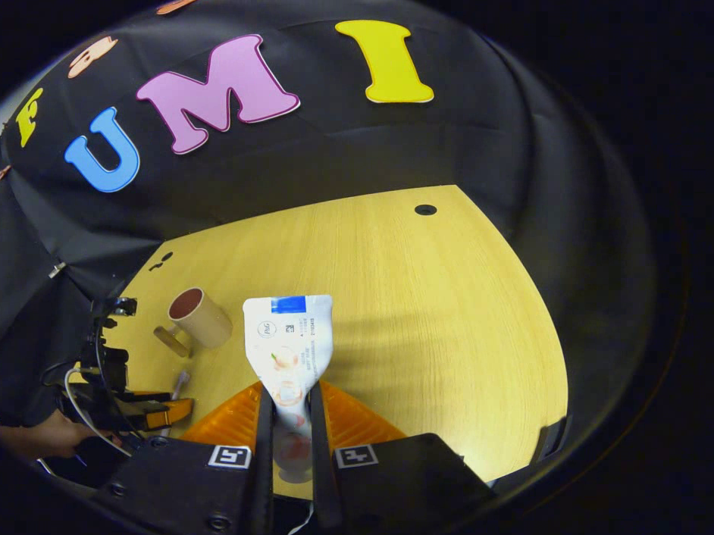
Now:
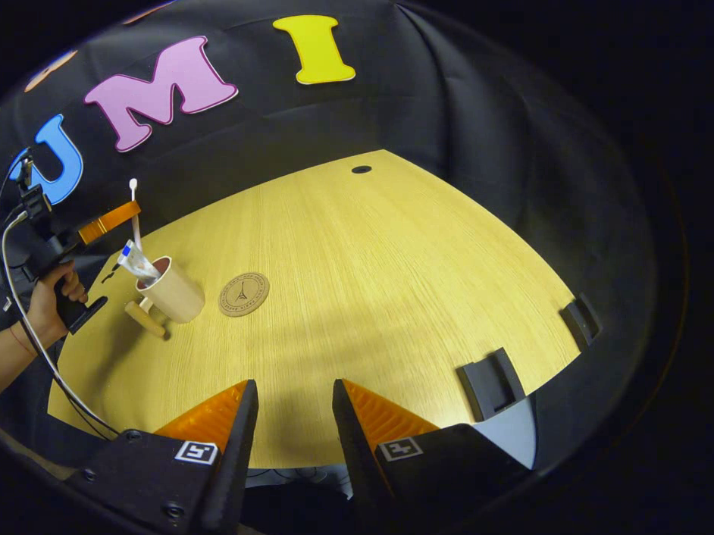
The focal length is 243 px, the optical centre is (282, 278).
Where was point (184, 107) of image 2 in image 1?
[242, 115]
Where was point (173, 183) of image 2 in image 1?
[230, 190]
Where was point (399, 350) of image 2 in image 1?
hidden
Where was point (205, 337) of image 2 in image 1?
[220, 366]
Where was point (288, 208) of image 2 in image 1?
[336, 244]
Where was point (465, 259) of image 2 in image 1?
[483, 360]
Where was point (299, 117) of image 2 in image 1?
[366, 138]
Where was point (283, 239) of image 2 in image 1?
[320, 283]
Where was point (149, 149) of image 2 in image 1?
[205, 154]
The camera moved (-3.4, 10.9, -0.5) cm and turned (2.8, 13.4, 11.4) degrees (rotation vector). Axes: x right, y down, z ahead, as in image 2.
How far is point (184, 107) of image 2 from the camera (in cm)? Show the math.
Same point in image 1: (242, 115)
Lens distortion: too large to triangulate
Depth by eye: about 43.6 cm
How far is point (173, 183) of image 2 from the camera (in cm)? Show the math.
Same point in image 1: (230, 190)
Lens distortion: too large to triangulate
Depth by eye: about 62.9 cm
